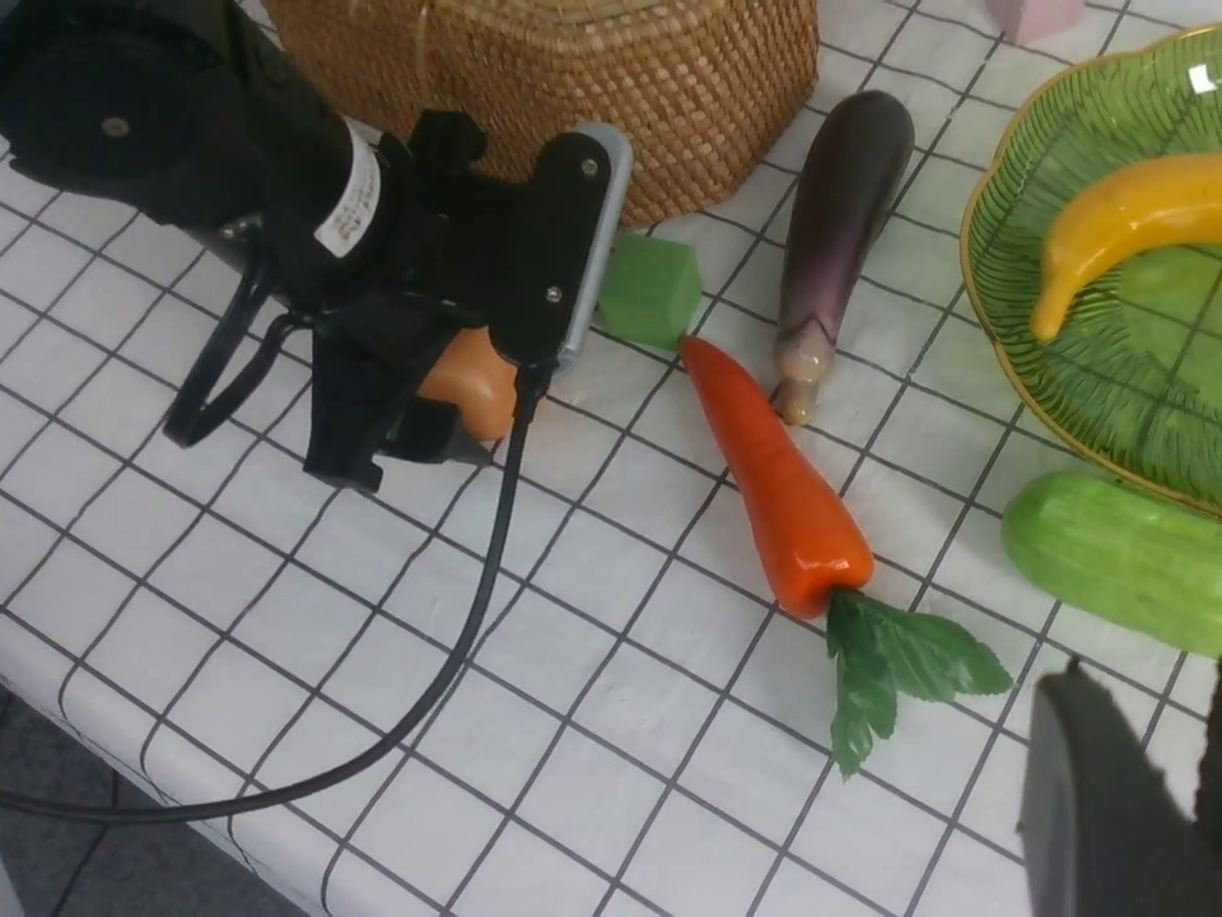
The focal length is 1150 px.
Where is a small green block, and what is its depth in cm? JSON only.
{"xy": [647, 289], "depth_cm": 49.8}
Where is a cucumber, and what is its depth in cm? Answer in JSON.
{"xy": [1176, 585], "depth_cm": 40.6}
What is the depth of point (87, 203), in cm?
60.0
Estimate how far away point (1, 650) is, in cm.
49.1
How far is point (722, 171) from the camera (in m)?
0.538
